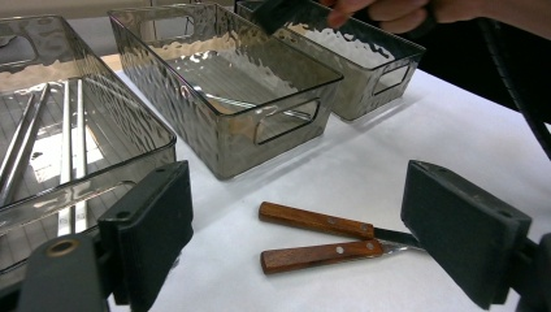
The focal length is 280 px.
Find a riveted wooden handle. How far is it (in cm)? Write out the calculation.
Position in the image: (278, 213)
Edge pixels: (259, 210), (373, 233)
Span in the image = √((373 - 259)² + (233 - 210)²) = 116 px
Physical span ≈ 9.8 cm
Depth = focal length × physical span / span in the image = 280 × 9.8 / 116 = 23.7 cm
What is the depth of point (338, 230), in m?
0.24
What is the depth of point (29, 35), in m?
0.30
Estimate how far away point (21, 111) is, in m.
0.30
